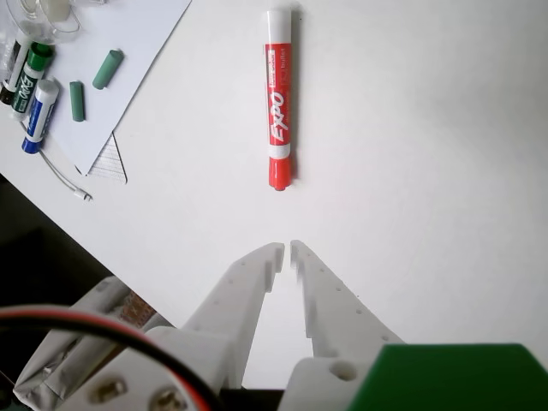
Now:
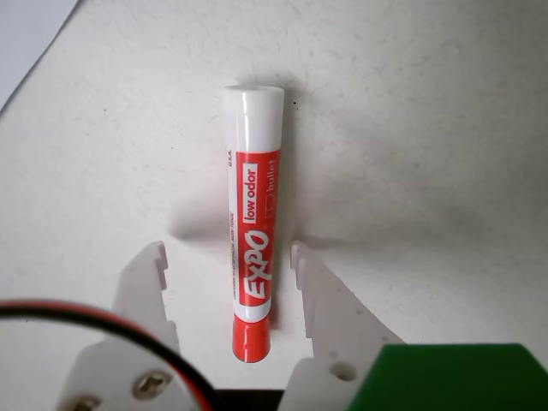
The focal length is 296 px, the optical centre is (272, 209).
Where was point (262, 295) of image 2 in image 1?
[281, 139]
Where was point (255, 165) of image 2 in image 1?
[274, 51]
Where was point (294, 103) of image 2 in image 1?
[300, 19]
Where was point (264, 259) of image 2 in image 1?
[281, 112]
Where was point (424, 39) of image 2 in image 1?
out of view
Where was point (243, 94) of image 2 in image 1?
[266, 13]
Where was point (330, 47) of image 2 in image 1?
out of view
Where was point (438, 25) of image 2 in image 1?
out of view
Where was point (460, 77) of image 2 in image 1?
out of view
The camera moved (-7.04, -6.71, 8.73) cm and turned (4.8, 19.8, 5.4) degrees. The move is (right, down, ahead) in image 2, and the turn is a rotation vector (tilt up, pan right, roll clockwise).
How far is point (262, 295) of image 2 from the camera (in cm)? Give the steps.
Same point in image 1: (281, 139)
Lens distortion: small
Without the rotation = (281, 139) rotated by (-4.8, -19.8, -5.4) degrees = (170, 166)
Parallax in y = 166 - 295 = -129 px
Pixels from centre = 166 - 209 = -43 px
Depth = (focal length * move down - pixels from centre * move ahead) / parallax = (296 * (-6.71) - (-43) * 8.73) / (-129) = (-1986.16 - (-375.39)) / (-129) = -1610.77 / (-129) = 12.5 cm
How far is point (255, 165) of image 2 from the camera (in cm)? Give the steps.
Same point in image 1: (274, 51)
Lens distortion: small
Without the rotation = (274, 51) rotated by (-4.8, -19.8, -5.4) degrees = (155, 78)
Parallax in x = 155 - 255 = -100 px
Pixels from centre = 155 - 272 = -117 px
Depth = (focal length * move right - pixels from centre * move ahead) / parallax = (296 * (-7.04) - (-117) * 8.73) / (-100) = (-2083.84 - (-1021.41)) / (-100) = -1062.43 / (-100) = 10.6 cm
